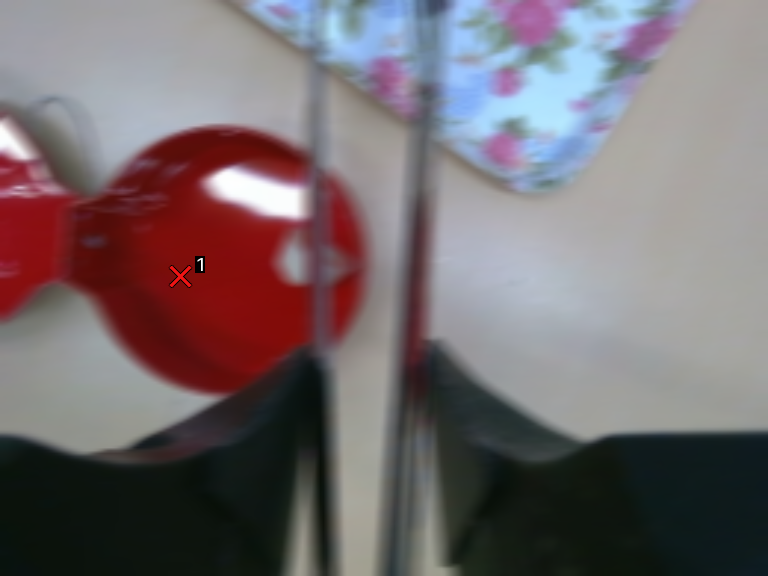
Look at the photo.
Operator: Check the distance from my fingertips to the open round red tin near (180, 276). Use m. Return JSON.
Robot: {"estimate_m": 0.117}
